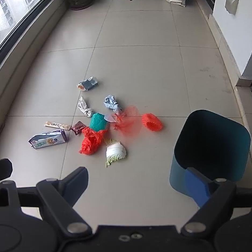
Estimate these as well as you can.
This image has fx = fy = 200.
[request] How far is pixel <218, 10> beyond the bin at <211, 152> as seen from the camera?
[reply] 459 mm
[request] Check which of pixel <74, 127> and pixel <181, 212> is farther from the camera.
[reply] pixel <74, 127>
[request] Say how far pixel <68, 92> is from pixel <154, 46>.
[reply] 617 mm
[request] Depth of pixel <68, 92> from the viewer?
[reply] 1097 mm
